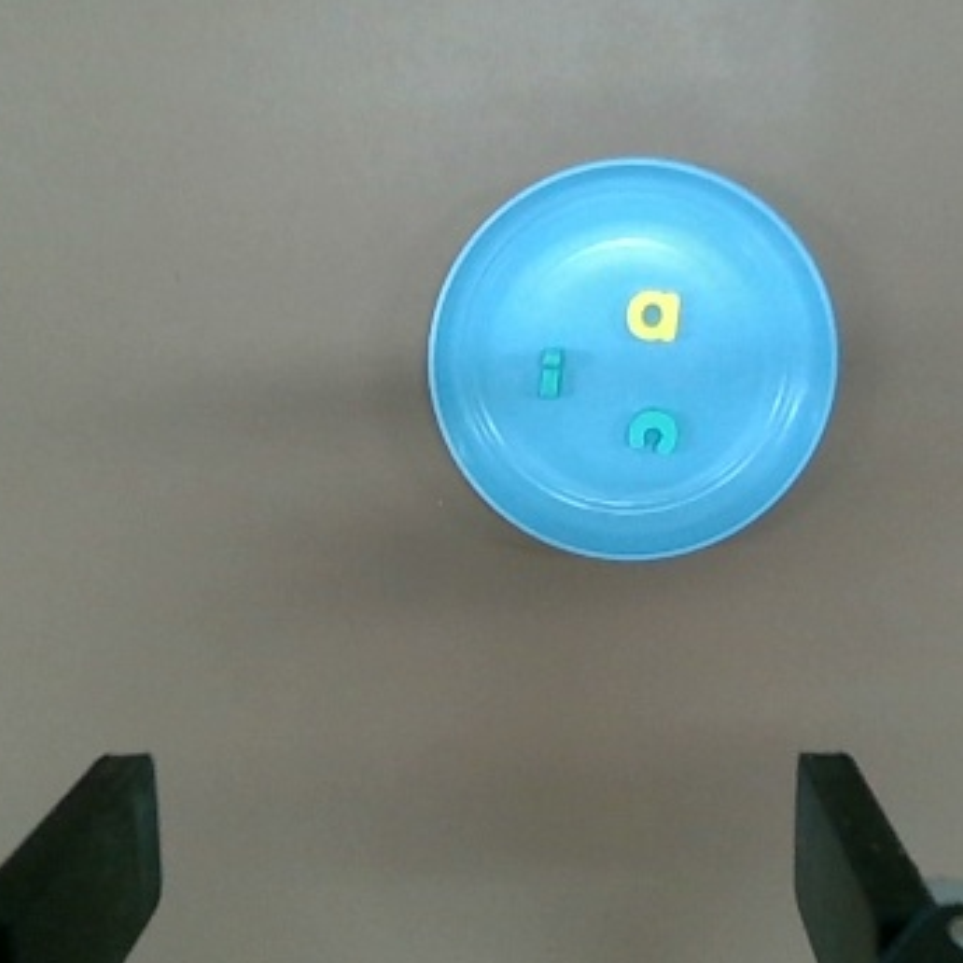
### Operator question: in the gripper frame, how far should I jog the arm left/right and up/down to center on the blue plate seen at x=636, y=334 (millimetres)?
53 millimetres to the right and 45 millimetres up

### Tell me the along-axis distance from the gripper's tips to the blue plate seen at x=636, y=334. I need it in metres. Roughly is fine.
0.38 metres

